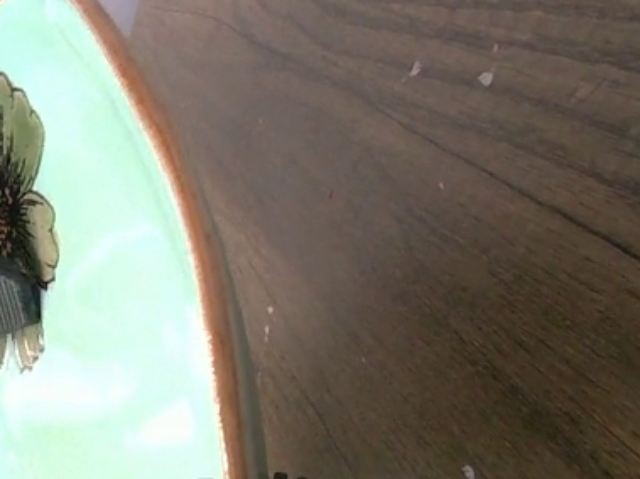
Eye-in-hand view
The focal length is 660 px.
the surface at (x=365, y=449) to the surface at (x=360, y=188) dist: 86 mm
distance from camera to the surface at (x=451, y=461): 168 mm
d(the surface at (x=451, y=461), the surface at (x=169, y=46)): 388 mm
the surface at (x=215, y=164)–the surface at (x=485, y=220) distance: 205 mm
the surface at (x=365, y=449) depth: 198 mm
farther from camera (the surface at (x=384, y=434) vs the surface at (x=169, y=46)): the surface at (x=169, y=46)
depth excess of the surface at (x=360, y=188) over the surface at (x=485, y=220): 52 mm
